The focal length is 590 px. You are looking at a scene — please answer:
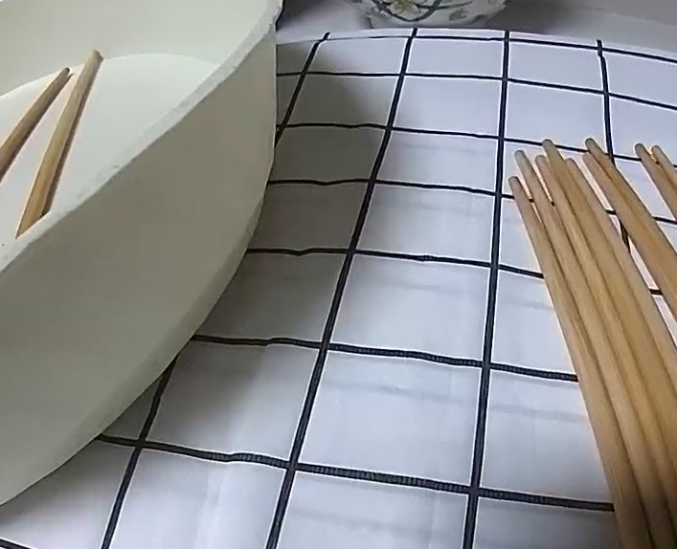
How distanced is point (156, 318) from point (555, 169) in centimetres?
15.9

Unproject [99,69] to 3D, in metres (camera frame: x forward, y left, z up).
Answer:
(0.288, 0.128, 0.116)

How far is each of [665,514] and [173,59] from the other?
281 millimetres

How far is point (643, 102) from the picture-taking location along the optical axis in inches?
9.52

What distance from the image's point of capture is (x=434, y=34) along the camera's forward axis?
0.286 metres

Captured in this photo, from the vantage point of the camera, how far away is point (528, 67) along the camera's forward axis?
0.853 ft

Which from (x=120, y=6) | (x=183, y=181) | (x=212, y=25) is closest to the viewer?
(x=183, y=181)

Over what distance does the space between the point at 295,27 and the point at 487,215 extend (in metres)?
0.217

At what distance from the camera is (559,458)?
13.9 centimetres

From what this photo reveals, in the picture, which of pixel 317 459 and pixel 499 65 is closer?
pixel 317 459

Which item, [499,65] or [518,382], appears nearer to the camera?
[518,382]

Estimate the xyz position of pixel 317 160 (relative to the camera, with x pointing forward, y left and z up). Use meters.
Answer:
(0.238, 0.009, 0.047)

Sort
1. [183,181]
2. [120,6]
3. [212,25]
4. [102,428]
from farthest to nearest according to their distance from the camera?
[120,6], [212,25], [102,428], [183,181]

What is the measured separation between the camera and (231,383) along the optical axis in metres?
0.167

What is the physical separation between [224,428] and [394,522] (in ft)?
0.178

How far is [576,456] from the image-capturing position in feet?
0.456

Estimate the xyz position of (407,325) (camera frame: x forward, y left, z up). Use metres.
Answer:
(0.174, -0.020, -0.015)

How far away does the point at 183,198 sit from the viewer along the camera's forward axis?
13.3 cm

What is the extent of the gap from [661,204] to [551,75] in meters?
0.087

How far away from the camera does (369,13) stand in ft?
0.999

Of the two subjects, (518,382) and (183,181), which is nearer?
(183,181)

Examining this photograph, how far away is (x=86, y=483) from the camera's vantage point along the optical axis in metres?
0.149

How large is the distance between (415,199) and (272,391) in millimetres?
92
